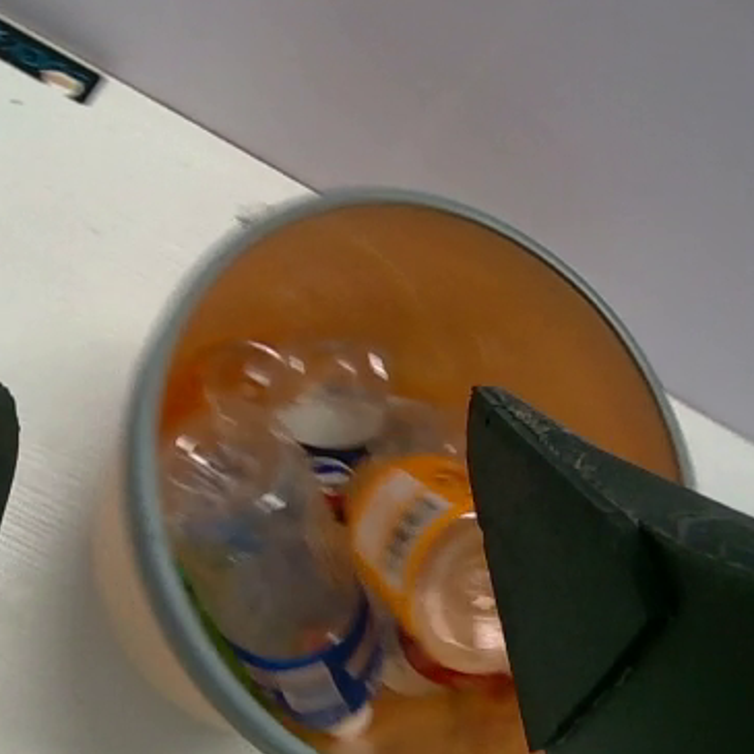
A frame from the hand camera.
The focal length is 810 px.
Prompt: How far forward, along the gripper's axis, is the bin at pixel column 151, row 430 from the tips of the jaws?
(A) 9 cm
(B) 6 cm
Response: (B) 6 cm

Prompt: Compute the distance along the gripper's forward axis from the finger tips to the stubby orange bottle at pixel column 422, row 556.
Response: 5 cm

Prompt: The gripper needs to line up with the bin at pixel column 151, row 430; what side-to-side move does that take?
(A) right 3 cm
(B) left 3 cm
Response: (B) left 3 cm

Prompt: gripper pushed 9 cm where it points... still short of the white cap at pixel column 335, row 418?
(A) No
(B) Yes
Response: (B) Yes

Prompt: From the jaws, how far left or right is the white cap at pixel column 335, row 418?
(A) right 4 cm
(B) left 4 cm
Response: (A) right 4 cm

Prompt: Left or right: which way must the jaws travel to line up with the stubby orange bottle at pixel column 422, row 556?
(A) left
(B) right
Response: (B) right

